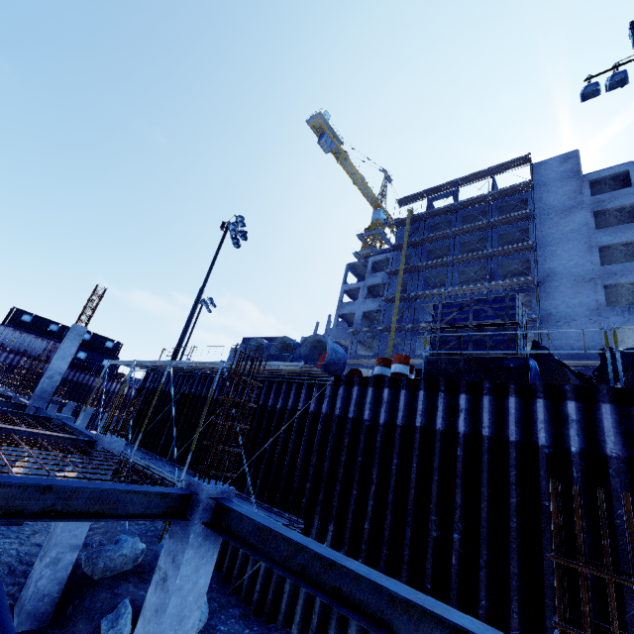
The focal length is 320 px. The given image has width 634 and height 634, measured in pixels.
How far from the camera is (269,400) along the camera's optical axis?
11406 millimetres

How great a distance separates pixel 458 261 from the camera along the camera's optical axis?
35750 mm

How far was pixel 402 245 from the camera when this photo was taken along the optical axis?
41625 mm

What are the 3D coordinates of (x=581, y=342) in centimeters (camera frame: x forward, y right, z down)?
(2623, 2185, 209)

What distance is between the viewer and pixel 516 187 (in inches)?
1369

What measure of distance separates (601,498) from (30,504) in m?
5.68

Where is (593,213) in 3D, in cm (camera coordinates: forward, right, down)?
(3078, 2689, -1005)

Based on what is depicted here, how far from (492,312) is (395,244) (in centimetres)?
3477

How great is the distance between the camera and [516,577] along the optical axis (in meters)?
5.62

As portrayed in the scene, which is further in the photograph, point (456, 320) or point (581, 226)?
point (581, 226)

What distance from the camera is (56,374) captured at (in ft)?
50.6

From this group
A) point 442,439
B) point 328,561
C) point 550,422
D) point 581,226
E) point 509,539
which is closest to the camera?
point 328,561

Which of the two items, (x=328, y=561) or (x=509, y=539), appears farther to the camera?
(x=509, y=539)

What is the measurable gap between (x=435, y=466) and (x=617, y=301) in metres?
34.1

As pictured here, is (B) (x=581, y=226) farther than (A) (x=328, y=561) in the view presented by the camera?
Yes

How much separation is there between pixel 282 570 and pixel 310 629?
547 centimetres

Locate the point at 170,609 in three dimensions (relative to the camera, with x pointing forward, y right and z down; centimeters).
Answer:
(448, -206, 413)

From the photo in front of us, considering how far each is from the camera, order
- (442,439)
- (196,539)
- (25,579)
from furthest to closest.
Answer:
(25,579) → (442,439) → (196,539)

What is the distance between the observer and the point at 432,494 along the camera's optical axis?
22.9 ft

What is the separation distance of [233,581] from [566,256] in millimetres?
35677

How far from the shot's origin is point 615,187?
32.1 metres

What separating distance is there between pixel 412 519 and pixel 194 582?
458 centimetres

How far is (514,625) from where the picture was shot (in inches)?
212
